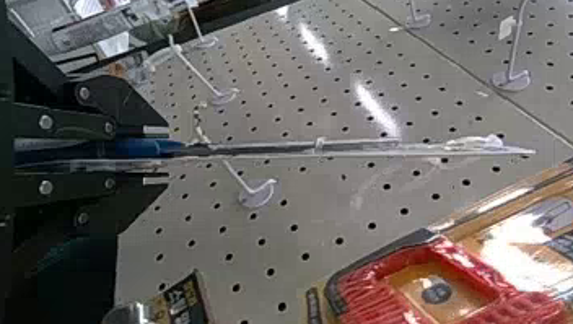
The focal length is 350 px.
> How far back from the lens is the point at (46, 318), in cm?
roughly 31.9 centimeters
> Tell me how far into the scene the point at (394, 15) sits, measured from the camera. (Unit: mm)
roughly 501 millimeters
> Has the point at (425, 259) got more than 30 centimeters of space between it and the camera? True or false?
false
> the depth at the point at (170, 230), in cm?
roughly 33.2 centimeters
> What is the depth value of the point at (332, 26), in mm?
roughly 521 millimeters
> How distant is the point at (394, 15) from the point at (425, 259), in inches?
roughly 16.5 inches
